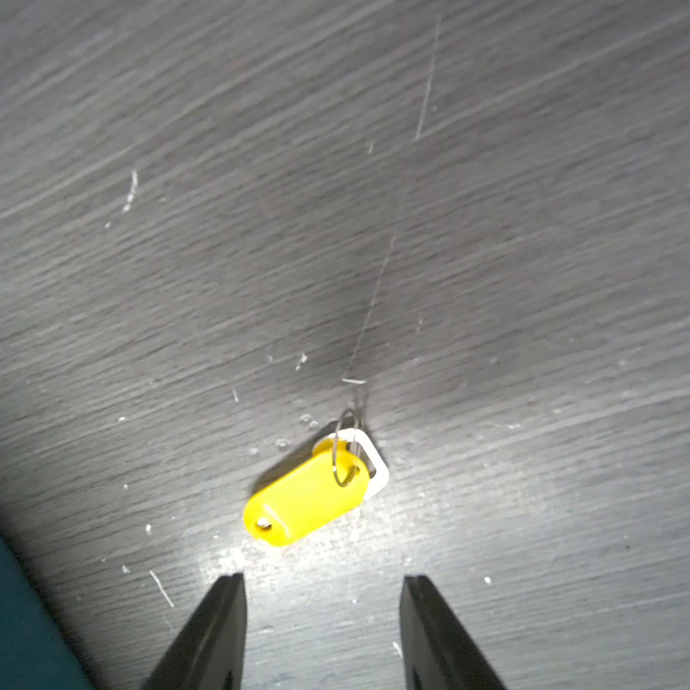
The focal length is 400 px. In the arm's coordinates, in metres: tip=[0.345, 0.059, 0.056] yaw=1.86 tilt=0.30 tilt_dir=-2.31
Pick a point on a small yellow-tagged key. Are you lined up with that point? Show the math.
Small yellow-tagged key: pixel (317, 492)
Spot straight below the gripper: (357, 503)
Offset right in the picture ≈ -0.013 m
Offset up in the picture ≈ 0.003 m
Picture right, in the arm's axes = (cos(yaw), sin(yaw)) = (cos(1.86), sin(1.86)) = (-0.285, 0.958)
Picture up, in the arm's axes = (-sin(yaw), cos(yaw)) = (-0.958, -0.285)
Move = offset right × picture right + offset up × picture up = -0.013 × (-0.285, 0.958) + 0.003 × (-0.958, -0.285) = (0.001, -0.013) m
Goal = tip + move = (0.345, 0.059) + (0.001, -0.013) = (0.346, 0.046) m
Distance to move = √(0.001² + (-0.013)²) = 0.013 m
Lined up (within 0.02 m)? 0.013 < 0.02, so yes
